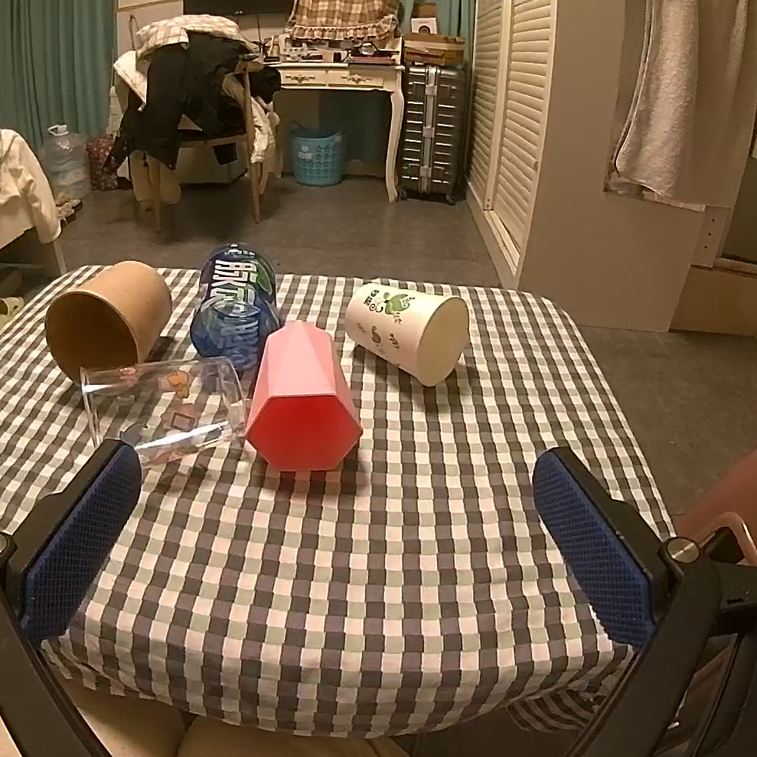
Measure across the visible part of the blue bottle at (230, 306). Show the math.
Actual size ≈ 6.2 cm
Edges: (200, 301), (279, 316)
Size in the image = sqrt((279 - 200)^2 + (316 - 301)^2) = 80 px
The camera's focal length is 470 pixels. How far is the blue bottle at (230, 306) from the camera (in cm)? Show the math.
Distance = focal length * actual size / size in the image = 470 * 6.2 / 80 = 36.4 cm
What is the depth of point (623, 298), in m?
1.34
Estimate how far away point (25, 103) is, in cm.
284.9
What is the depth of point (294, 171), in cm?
268.1
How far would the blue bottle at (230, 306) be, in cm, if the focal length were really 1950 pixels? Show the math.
Distance = focal length * actual size / size in the image = 1950 * 6.2 / 80 = 151.1 cm
